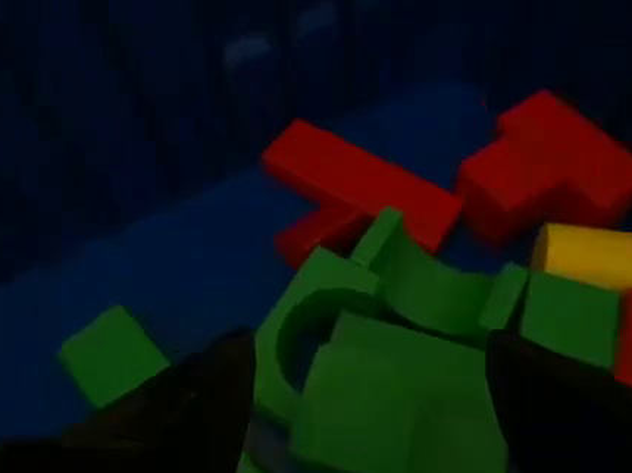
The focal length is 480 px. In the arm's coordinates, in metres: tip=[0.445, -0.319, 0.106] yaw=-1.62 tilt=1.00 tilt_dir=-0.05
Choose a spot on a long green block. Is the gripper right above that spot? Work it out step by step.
Long green block: at (335, 285)
Where the gripper would land: (364, 387)
Gap right in the picture ≈ -0.007 m
Gap up in the picture ≈ 0.044 m
Picture right, in the arm's axes = (cos(yaw), sin(yaw)) = (cos(-1.62), sin(-1.62)) = (-0.049, -0.999)
Picture up, in the arm's axes = (-sin(yaw), cos(yaw)) = (0.999, -0.049)
Move = gap right × picture right + gap up × picture up = -0.007 × (-0.049, -0.999) + 0.044 × (0.999, -0.049) = (0.044, 0.005) m
New position = tip + move = (0.445, -0.319) + (0.044, 0.005) = (0.489, -0.314) m
Length of the move = √(0.044² + 0.005²) = 0.044 m
Lined up (within 0.02 m)? 0.044 ≥ 0.02, so no
